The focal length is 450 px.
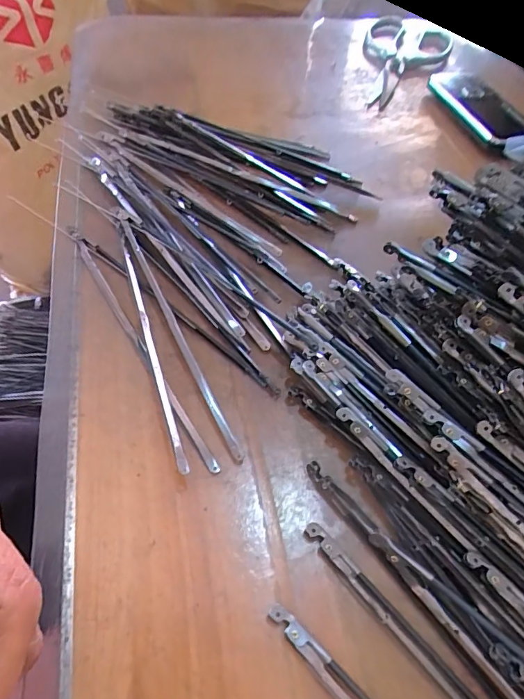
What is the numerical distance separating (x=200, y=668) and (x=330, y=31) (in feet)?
1.982

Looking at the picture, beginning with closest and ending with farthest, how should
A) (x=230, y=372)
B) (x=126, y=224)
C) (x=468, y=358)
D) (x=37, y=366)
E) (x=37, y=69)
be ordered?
(x=468, y=358) < (x=230, y=372) < (x=126, y=224) < (x=37, y=69) < (x=37, y=366)

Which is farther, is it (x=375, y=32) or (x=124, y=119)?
(x=375, y=32)

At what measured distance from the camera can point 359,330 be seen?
24.1 cm

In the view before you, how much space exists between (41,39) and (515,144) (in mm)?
701

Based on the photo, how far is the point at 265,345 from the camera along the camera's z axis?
0.835 ft

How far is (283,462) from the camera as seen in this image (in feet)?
0.713

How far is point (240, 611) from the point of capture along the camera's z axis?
182 millimetres

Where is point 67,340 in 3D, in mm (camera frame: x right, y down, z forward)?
(-109, -5, 250)

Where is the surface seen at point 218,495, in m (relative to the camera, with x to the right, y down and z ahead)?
(-0.020, 0.067, 0.207)

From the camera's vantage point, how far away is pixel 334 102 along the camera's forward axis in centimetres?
43.5

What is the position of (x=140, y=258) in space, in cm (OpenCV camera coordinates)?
(-7.6, -5.7, 28.0)

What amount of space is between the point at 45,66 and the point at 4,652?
2.729 ft

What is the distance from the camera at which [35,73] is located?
697 millimetres

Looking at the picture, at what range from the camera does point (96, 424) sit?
223 mm

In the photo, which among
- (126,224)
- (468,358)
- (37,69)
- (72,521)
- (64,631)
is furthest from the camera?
(37,69)

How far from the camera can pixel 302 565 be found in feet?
0.633

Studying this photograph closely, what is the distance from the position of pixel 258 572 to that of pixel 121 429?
3.68 inches

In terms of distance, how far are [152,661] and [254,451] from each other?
9.3 cm

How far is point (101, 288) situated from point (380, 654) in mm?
234

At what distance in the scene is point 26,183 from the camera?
748mm

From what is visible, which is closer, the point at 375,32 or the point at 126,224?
the point at 126,224

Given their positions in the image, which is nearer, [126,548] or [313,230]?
[126,548]
